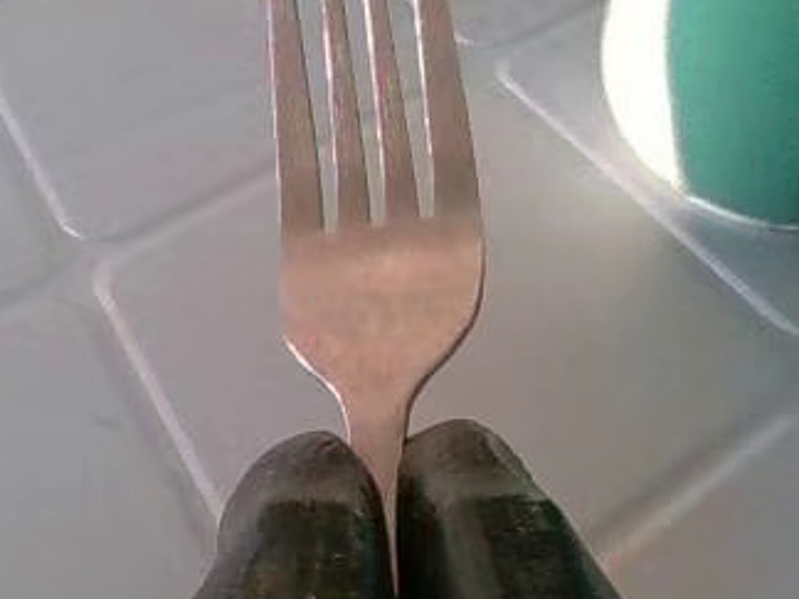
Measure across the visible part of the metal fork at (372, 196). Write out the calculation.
Actual span ≈ 2.3 cm
Opposite edges: (279, 201), (476, 192)
Apparent span = sqrt((476 - 279)^2 + (201 - 192)^2) = 197 px
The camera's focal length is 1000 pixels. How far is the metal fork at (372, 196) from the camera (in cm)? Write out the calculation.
Depth = focal length * actual span / apparent span = 1000 * 2.3 / 197 = 11.7 cm
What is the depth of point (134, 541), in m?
0.15
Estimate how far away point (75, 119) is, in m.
0.23
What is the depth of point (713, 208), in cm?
19.3
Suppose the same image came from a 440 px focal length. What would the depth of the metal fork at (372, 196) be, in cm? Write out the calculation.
Depth = focal length * actual span / apparent span = 440 * 2.3 / 197 = 5.1 cm
